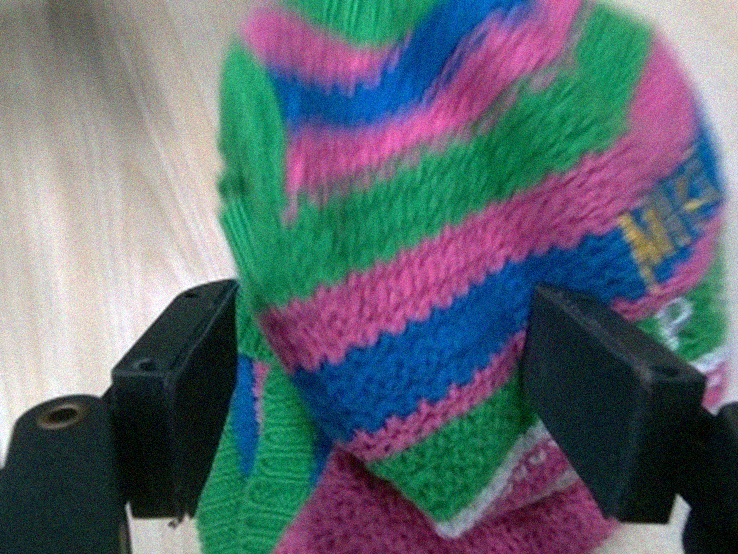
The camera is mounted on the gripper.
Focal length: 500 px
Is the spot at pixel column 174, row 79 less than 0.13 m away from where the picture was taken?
Nope
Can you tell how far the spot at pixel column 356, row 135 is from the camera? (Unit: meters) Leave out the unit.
0.112
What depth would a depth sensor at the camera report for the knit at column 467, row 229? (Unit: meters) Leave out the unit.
0.104
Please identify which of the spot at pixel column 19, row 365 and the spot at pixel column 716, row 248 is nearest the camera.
spot at pixel column 716, row 248
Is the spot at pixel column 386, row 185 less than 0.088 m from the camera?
Nope
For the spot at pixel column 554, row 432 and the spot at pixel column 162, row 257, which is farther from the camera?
spot at pixel column 162, row 257
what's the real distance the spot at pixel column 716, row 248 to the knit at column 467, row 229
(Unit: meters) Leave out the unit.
0.053
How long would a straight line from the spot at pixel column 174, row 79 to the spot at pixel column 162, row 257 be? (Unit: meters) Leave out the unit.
0.080
